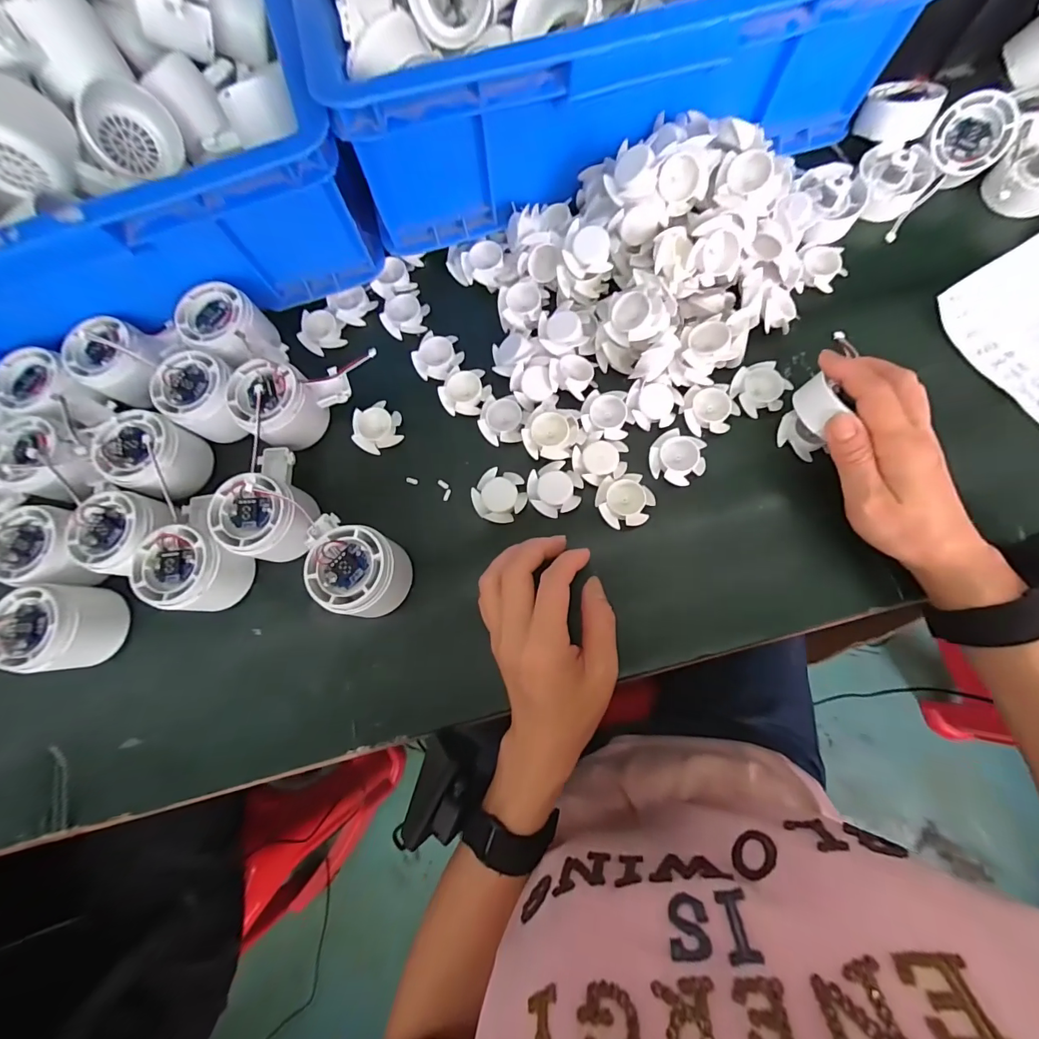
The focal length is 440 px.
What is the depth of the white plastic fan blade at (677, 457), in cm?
33.0
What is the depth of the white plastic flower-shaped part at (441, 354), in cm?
36.6
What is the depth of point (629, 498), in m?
0.320
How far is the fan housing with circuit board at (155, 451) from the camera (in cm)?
34.1
